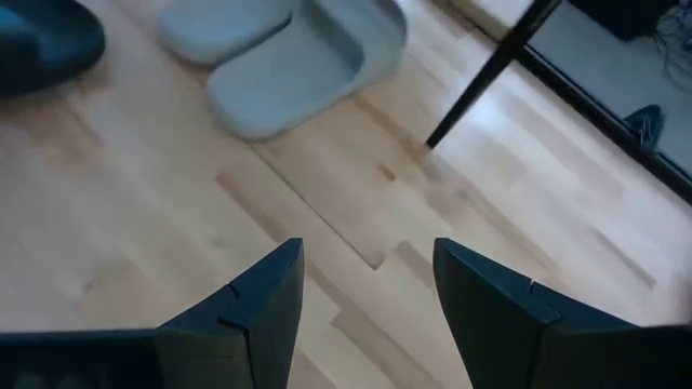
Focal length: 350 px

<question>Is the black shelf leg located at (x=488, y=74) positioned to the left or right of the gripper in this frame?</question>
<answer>right</answer>
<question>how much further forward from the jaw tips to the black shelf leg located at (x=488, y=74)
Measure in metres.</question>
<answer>approximately 0.199 m</answer>
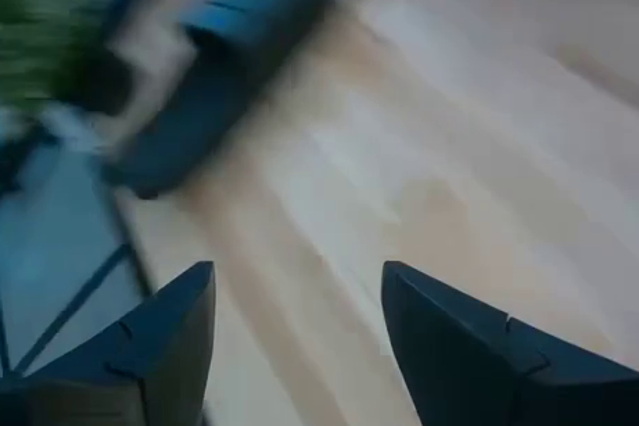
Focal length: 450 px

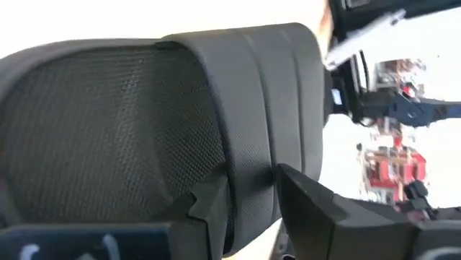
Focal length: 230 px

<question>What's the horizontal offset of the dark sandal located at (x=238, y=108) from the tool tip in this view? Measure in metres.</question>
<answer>left: 0.008 m</answer>
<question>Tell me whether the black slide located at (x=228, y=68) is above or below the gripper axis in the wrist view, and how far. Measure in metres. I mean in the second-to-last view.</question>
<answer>up: 0.032 m</answer>
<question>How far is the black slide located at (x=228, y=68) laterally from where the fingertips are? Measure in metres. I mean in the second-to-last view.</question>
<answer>left: 0.044 m</answer>
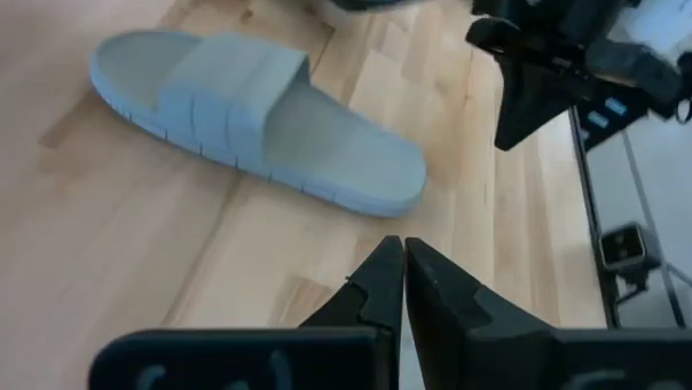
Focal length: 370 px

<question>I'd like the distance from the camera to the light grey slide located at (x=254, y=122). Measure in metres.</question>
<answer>approximately 0.251 m</answer>
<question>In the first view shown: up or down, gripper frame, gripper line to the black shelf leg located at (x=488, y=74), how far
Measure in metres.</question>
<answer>up: 0.048 m</answer>
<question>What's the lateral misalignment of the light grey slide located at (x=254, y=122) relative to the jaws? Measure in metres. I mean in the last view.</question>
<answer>left: 0.088 m</answer>
